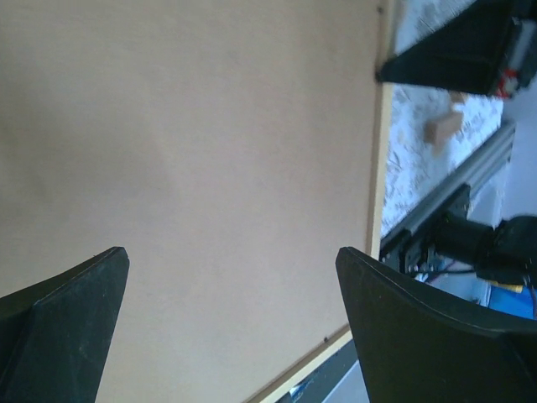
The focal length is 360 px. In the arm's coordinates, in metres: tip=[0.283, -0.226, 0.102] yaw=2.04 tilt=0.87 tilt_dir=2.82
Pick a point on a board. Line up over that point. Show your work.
Board: pixel (154, 128)
Where the gripper would land: (142, 204)
Gap right in the image ≈ 0.008 m
Gap up in the image ≈ 0.043 m
Image right, in the arm's axes = (cos(yaw), sin(yaw)) = (cos(2.04), sin(2.04)) = (-0.452, 0.892)
Image up, in the arm's axes = (-sin(yaw), cos(yaw)) = (-0.892, -0.452)
Move = gap right × image right + gap up × image up = 0.008 × (-0.452, 0.892) + 0.043 × (-0.892, -0.452) = (-0.042, -0.012) m
New position = tip + move = (0.283, -0.226) + (-0.042, -0.012) = (0.241, -0.238) m
Distance to move = √((-0.042)² + (-0.012)²) = 0.044 m
Lined up to begin with (within 0.02 m)? 0.044 ≥ 0.02, so no
